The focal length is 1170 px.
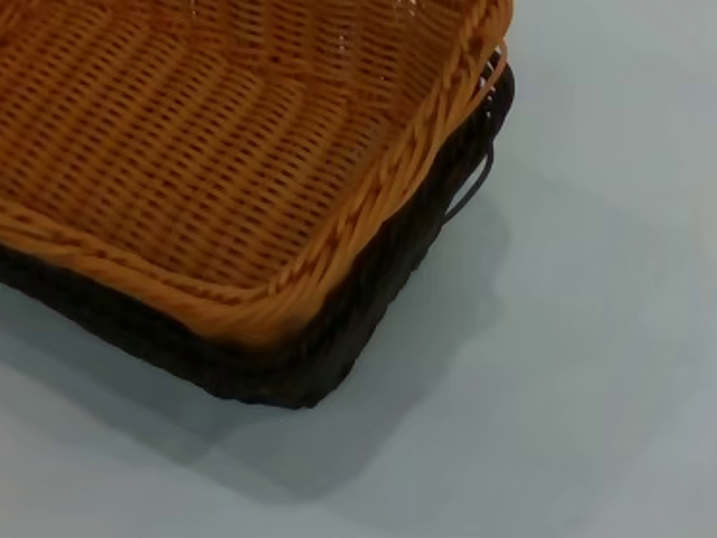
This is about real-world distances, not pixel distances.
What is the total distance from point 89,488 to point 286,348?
143 millimetres

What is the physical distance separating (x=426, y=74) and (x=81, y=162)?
6.70 inches

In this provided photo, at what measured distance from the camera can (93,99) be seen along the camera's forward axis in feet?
1.905

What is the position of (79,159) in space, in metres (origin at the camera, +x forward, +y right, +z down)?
(0.561, -0.133, -0.052)

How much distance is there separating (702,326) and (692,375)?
2.6cm

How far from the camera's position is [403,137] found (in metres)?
0.434

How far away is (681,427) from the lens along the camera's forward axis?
0.518m

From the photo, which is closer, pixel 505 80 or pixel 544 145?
pixel 505 80

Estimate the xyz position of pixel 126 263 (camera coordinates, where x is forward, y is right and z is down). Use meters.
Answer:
(0.424, -0.084, -0.002)

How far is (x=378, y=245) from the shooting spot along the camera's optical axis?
0.450 m

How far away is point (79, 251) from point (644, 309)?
268 millimetres

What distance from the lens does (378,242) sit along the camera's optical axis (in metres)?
0.449

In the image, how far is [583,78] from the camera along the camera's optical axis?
2.083 feet

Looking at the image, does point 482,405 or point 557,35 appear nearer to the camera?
point 482,405

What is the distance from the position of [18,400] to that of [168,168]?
0.422 feet

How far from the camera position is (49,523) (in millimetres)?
509

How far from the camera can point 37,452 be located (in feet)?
1.731

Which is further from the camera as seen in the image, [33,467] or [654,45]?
[654,45]

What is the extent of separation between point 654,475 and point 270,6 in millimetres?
276

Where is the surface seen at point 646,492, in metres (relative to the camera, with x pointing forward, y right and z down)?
(0.502, 0.123, 0.096)

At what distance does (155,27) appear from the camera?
603 millimetres
